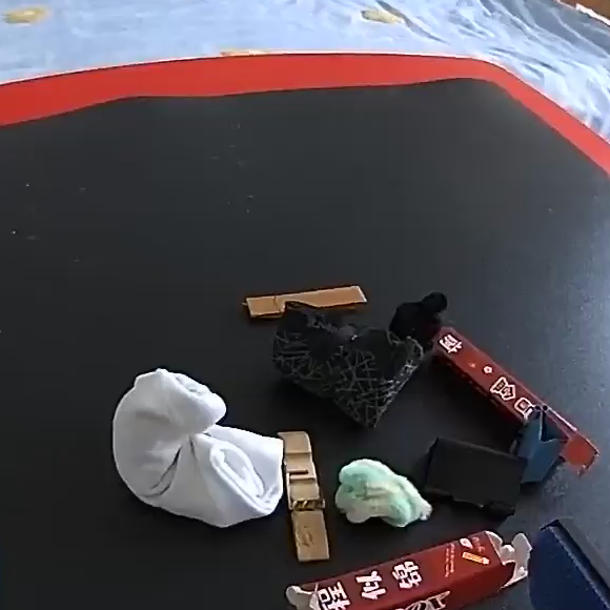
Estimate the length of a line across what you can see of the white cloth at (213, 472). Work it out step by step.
Physical size: about 6.6 cm
Edge pixels: (119, 404), (270, 513)
Size in pixels = sqrt((270 - 119)^2 + (513 - 404)^2) = 186 px
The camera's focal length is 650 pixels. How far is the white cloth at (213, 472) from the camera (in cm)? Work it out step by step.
Distance = focal length * physical size / size in pixels = 650 * 6.6 / 186 = 23.1 cm
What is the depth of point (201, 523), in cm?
23.8
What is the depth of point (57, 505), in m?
0.237
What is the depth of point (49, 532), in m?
0.229
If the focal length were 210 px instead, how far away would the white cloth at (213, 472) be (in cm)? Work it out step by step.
Distance = focal length * physical size / size in pixels = 210 * 6.6 / 186 = 7.5 cm
